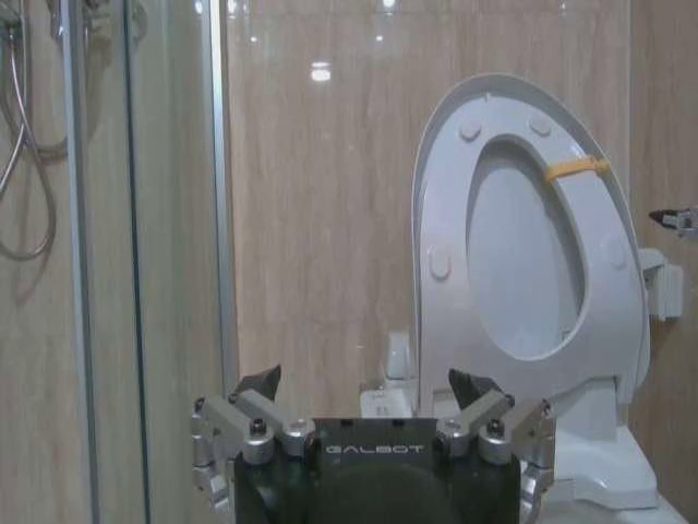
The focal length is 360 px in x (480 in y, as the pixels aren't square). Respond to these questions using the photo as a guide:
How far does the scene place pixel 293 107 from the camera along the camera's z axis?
2.998 ft

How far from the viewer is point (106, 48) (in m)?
0.501

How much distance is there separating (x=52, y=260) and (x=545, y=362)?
1113mm

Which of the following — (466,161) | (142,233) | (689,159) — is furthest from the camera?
(689,159)

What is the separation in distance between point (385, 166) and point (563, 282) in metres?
0.463

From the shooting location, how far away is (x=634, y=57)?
0.944 m

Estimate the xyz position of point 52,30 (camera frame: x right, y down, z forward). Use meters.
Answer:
(-0.732, -0.443, 0.883)

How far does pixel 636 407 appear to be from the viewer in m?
0.944

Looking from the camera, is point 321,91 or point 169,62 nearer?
point 169,62

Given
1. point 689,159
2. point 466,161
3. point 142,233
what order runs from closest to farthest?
point 142,233
point 466,161
point 689,159

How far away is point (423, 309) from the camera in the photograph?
56.5 centimetres

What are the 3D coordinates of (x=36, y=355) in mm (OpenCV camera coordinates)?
(-779, 163, 890)

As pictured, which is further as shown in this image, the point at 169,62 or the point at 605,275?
the point at 169,62

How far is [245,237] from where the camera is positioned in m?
0.901

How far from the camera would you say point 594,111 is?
947 millimetres

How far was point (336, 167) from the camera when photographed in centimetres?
91.8

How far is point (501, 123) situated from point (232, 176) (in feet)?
2.077

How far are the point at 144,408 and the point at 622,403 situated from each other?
0.748 metres

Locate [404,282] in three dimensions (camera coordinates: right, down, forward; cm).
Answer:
(14.3, 2.7, 91.8)

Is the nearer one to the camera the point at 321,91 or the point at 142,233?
the point at 142,233

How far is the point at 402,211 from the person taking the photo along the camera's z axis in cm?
92.4

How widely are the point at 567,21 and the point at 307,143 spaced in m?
0.751

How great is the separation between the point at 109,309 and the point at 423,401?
18.09 inches
